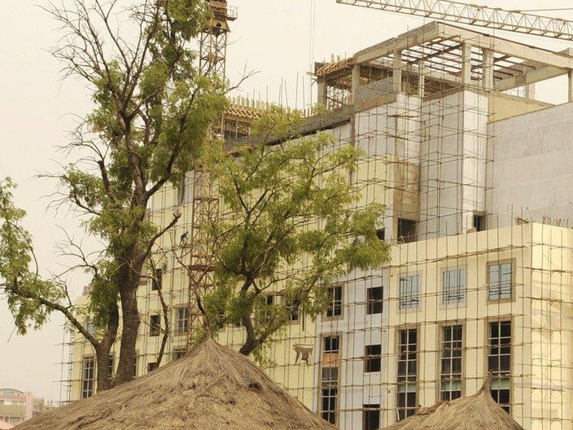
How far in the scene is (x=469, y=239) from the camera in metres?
50.2

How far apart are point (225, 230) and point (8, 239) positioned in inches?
230

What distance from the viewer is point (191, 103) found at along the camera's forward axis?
31040 mm

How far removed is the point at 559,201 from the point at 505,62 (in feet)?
45.9

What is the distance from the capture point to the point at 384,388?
174ft

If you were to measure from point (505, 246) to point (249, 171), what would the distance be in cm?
1870

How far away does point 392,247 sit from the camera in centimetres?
5342

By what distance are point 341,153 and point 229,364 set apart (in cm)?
1607

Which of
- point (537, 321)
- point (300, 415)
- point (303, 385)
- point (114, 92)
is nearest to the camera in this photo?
point (300, 415)

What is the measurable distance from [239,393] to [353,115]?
39888 millimetres

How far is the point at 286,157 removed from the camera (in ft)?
108

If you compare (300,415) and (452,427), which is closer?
(300,415)

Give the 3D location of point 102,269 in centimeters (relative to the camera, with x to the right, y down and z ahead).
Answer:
(-456, 136, 3150)

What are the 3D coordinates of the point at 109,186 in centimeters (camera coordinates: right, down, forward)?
(-439, -69, 3169)

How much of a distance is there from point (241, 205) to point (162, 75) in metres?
4.03

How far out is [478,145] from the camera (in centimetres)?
5461

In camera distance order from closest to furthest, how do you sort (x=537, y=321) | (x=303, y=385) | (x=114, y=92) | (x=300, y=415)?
(x=300, y=415), (x=114, y=92), (x=537, y=321), (x=303, y=385)

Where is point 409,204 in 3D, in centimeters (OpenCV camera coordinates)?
(542, -43, 5610)

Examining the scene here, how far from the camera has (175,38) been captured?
3178 cm

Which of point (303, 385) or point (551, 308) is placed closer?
point (551, 308)

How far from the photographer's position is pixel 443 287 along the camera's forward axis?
51.4m

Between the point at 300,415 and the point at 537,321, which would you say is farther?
the point at 537,321

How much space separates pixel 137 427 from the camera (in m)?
17.3
